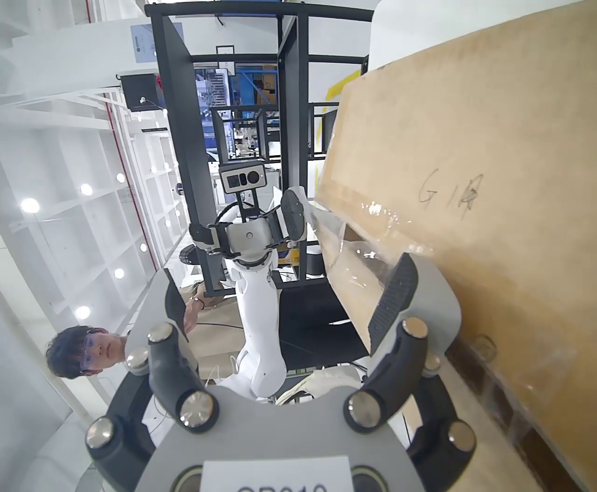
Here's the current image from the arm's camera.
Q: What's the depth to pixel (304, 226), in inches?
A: 10 in
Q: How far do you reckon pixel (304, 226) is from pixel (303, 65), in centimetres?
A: 55 cm
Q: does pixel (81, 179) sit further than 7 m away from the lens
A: no
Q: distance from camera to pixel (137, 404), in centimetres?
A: 7 cm
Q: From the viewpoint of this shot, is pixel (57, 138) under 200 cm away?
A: no
